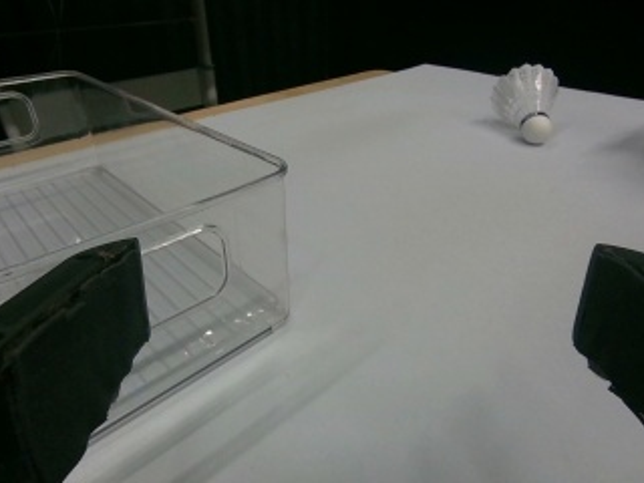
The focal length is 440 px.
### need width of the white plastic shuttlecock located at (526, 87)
2.4 inches

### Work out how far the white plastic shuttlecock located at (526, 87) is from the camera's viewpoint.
16.4 inches

